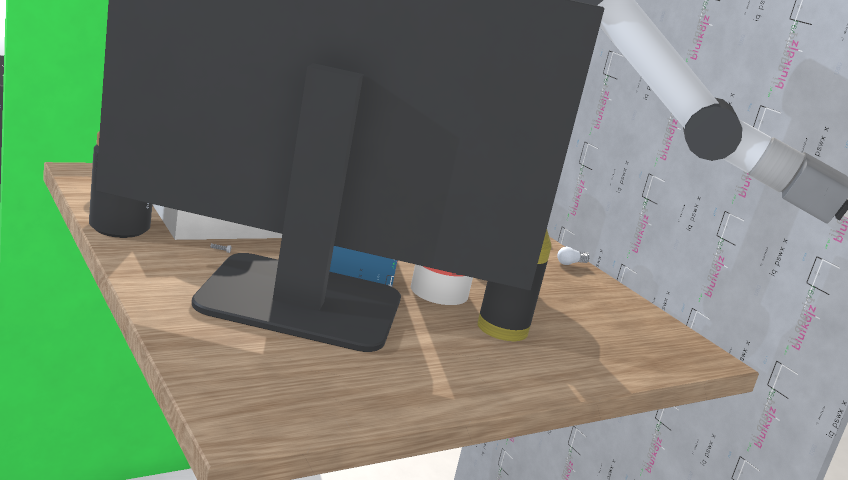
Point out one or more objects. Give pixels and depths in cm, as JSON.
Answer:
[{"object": "bulb", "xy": [572, 256], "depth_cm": 132.0}]

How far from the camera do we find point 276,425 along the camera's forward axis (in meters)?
0.808

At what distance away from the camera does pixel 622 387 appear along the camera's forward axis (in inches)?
39.66

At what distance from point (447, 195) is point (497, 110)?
0.356 feet

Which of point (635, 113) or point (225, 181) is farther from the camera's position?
point (635, 113)

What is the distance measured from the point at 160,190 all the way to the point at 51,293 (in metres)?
0.848

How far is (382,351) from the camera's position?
0.976 metres

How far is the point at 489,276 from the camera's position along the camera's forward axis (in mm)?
1004

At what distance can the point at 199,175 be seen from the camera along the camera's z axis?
1004mm

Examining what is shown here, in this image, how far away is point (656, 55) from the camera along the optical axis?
1125 millimetres

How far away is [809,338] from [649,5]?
0.622 m

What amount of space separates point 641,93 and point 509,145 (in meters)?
0.694

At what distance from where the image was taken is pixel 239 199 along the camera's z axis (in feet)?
3.308

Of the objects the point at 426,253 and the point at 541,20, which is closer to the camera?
the point at 541,20

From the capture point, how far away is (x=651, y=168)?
5.076 feet

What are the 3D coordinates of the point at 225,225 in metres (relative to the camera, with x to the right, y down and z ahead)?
(-0.260, -0.019, 1.169)

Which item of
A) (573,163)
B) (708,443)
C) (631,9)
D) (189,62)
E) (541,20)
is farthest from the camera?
(573,163)

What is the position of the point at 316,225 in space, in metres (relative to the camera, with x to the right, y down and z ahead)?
(-0.118, -0.016, 0.979)
